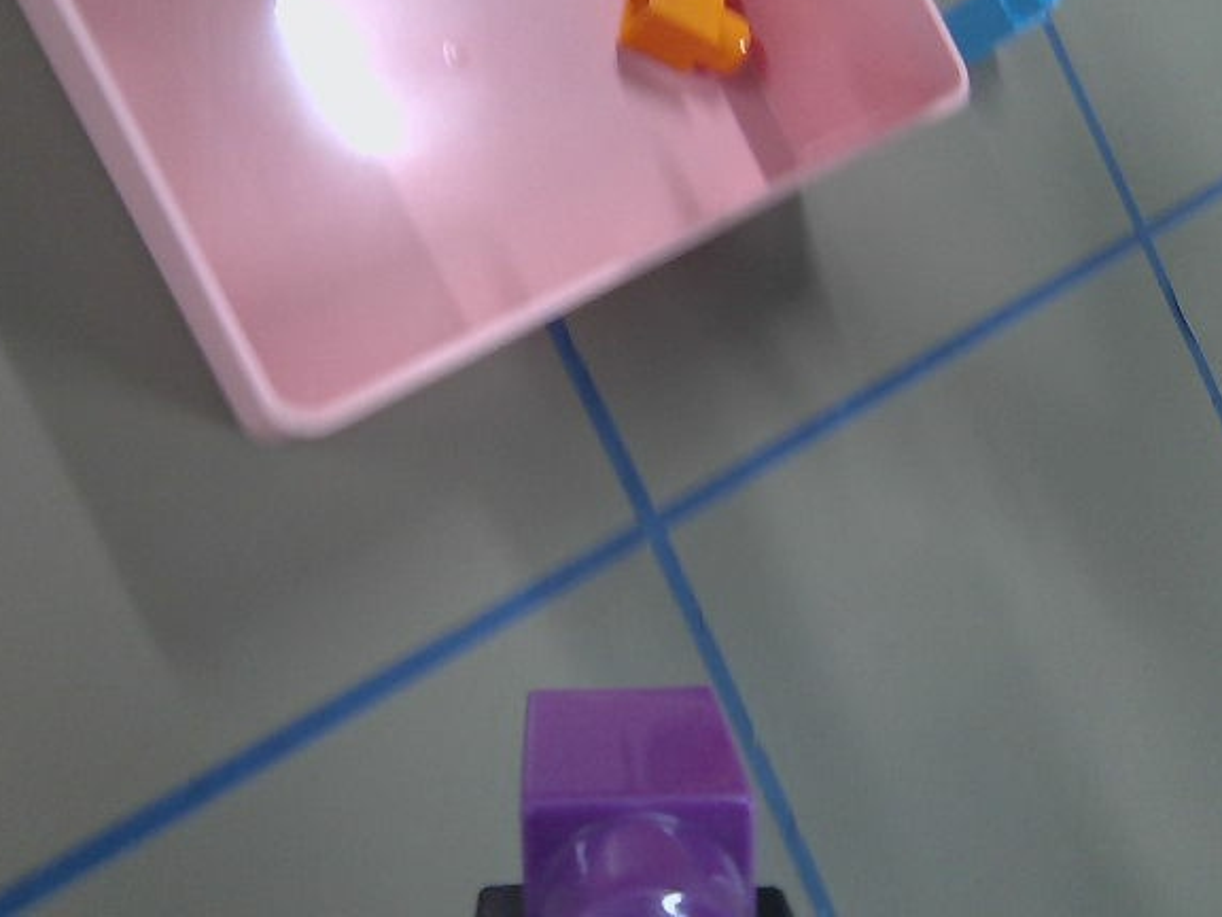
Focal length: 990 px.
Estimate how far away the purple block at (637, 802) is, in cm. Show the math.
Physical size ≈ 3.5 cm
Edge pixels: (522, 802), (752, 802)
Size in the image = 752 − 522 = 230 px
Depth = focal length × physical size ÷ size in the image = 990 × 3.5 ÷ 230 = 15.1 cm
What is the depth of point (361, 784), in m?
0.368
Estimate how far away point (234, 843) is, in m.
0.347
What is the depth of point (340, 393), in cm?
38.8
